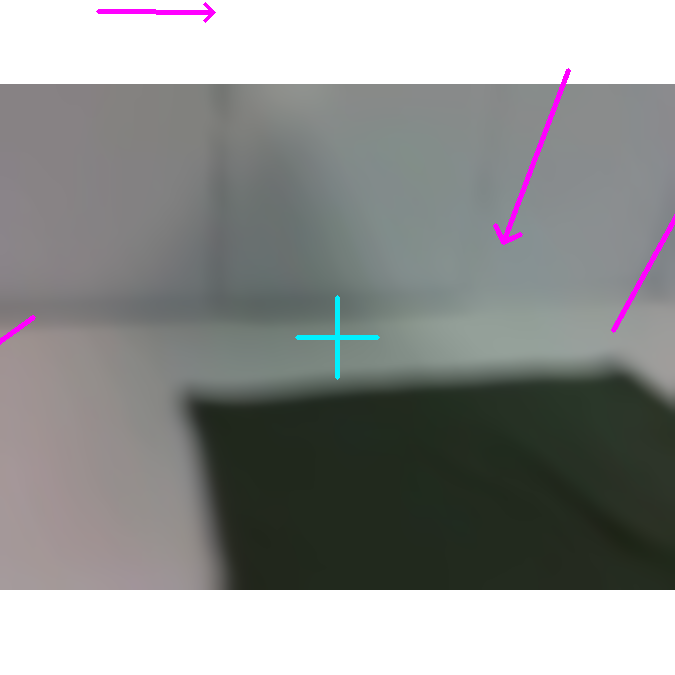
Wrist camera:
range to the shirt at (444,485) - 52 cm
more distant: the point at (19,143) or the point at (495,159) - the point at (495,159)
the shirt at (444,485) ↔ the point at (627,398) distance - 29 cm
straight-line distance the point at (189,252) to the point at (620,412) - 55 cm
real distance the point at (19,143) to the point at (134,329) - 25 cm
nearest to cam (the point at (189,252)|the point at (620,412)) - the point at (620,412)
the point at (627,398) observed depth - 69 cm
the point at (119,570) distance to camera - 41 cm
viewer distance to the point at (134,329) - 82 cm
